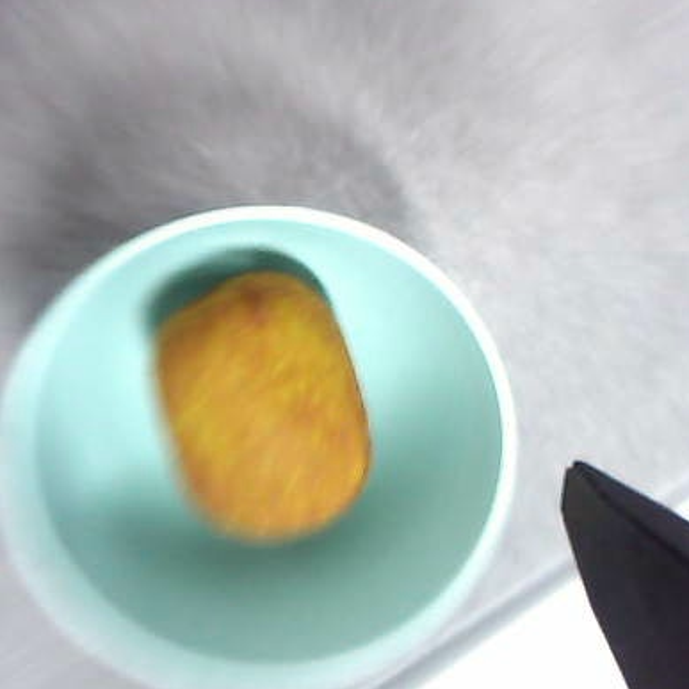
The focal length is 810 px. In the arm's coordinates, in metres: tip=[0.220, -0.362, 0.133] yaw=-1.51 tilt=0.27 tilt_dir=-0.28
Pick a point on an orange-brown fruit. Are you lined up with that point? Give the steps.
Orange-brown fruit: at (260, 392)
Spot straight below the gripper: (246, 386)
Error right in the image ≈ 0.003 m
Error up in the image ≈ -0.001 m
Image right, in the arm's axes = (cos(yaw), sin(yaw)) = (cos(-1.51), sin(-1.51)) = (0.061, -0.998)
Image up, in the arm's axes = (-sin(yaw), cos(yaw)) = (0.998, 0.061)
Move = error right * image right + error up * image up = 0.003 * (0.061, -0.998) + (-0.001) * (0.998, 0.061) = (-0.001, -0.003) m
Target = tip + move = (0.220, -0.362) + (-0.001, -0.003) = (0.219, -0.365) m
Distance to move = sqrt((-0.001)^2 + (-0.003)^2) = 0.003 m
Lined up (within 0.02 m)? 0.003 < 0.02, so yes
